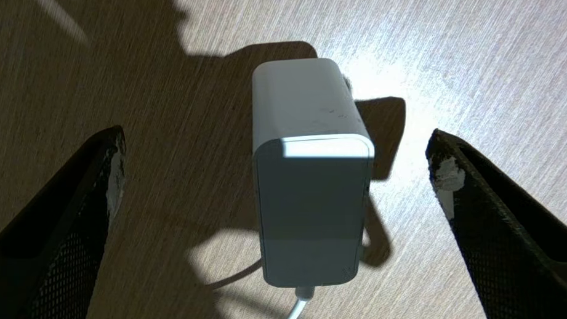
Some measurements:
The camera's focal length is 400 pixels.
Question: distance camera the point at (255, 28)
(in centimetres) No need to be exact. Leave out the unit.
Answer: 13

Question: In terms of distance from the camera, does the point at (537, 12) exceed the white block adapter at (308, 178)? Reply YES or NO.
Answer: YES.

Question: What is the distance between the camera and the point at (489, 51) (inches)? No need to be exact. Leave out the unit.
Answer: 5

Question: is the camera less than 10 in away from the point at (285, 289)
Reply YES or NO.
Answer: YES.

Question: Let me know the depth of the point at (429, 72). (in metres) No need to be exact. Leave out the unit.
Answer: 0.14

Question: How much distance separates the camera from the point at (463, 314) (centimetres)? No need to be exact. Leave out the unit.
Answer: 17

